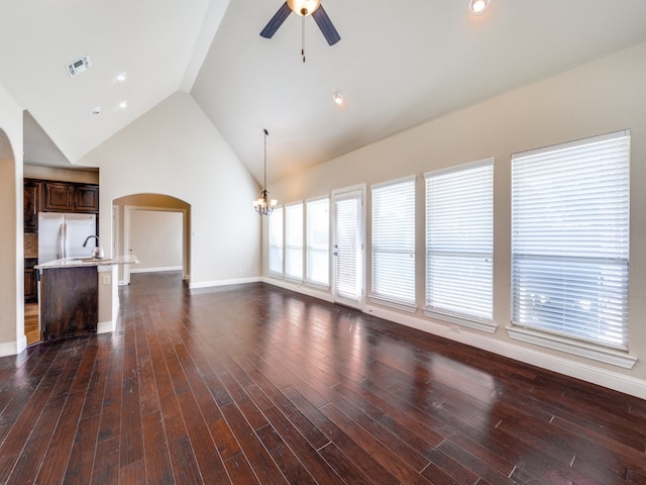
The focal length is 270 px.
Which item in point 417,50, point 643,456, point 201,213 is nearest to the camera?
point 643,456

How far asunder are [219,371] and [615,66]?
4.62 metres

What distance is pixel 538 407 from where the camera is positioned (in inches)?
84.3

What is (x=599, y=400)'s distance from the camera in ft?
7.36

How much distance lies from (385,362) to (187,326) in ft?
9.75

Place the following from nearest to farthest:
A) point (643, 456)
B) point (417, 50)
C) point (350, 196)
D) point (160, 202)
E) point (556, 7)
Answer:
point (643, 456), point (556, 7), point (417, 50), point (350, 196), point (160, 202)

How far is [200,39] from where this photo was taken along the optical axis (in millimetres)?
4562

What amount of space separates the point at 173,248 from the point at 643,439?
12.8 m

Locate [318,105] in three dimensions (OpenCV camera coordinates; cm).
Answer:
(-8, -229, 454)

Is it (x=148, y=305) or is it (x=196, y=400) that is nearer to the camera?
(x=196, y=400)

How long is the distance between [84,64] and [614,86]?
17.3 ft

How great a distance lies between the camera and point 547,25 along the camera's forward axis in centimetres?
242

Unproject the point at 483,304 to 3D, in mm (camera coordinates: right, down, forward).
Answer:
(1940, 748, 3266)

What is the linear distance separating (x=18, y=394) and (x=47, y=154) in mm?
4433

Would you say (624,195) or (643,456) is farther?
(624,195)

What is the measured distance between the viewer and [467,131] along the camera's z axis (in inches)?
133

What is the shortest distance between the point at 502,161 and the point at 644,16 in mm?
1365

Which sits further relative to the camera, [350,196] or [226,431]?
[350,196]

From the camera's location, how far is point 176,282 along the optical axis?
27.1 ft

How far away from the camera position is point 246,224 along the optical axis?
26.2ft

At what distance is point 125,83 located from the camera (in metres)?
4.09

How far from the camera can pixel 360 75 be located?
3.69 meters

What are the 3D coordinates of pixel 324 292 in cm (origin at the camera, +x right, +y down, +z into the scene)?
(3, 108, 586)
